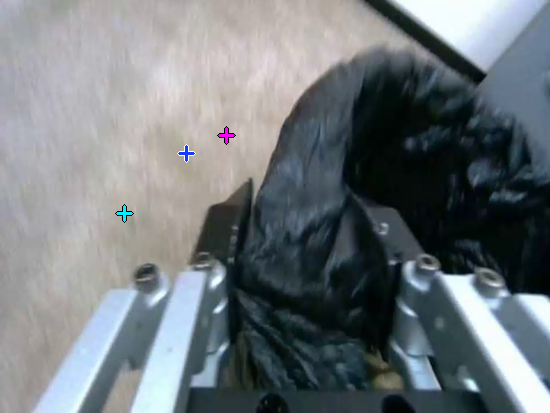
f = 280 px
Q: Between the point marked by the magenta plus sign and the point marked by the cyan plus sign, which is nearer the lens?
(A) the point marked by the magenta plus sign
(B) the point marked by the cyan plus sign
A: B
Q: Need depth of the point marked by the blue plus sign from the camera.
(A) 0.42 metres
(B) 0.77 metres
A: A
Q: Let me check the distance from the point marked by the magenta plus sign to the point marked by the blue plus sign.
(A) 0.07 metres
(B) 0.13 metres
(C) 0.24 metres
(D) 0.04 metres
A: A
